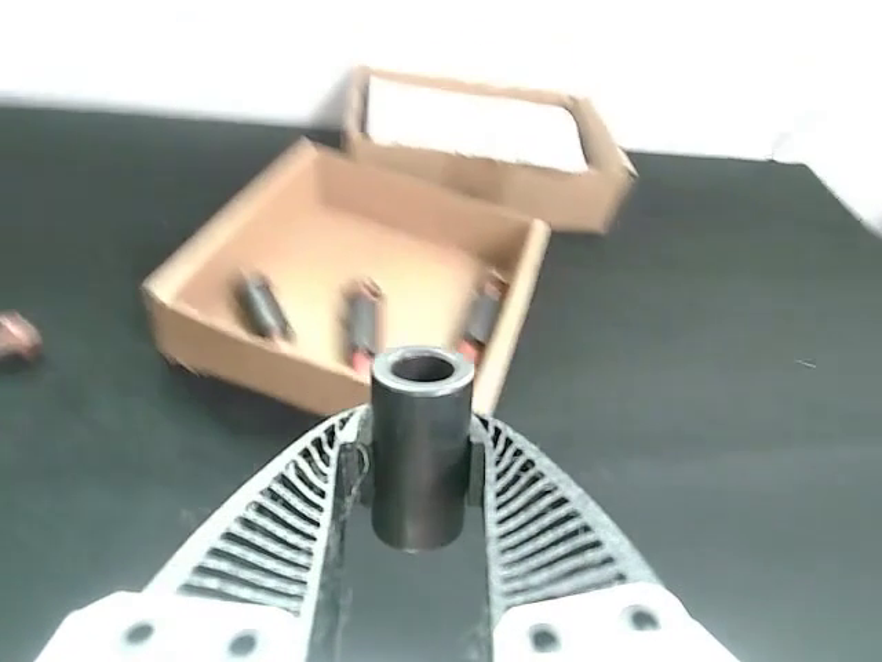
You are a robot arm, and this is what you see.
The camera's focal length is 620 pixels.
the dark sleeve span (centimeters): 4.1
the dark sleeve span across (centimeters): 1.9
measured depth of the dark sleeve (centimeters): 11.8
